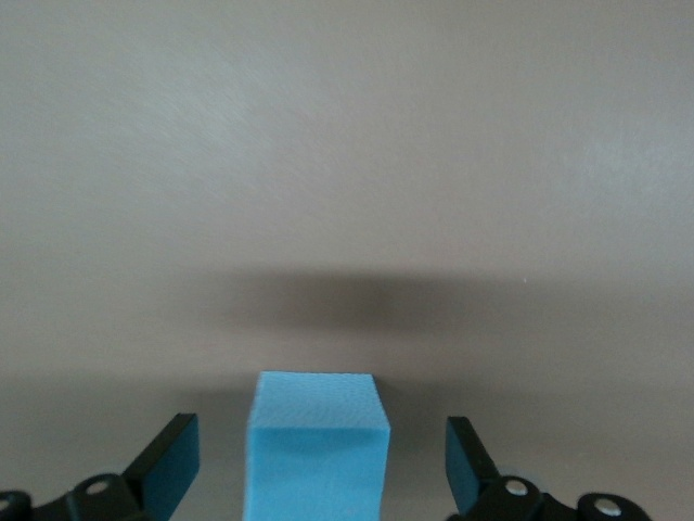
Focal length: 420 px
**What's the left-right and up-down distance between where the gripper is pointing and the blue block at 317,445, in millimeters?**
left 2 millimetres, then down 5 millimetres

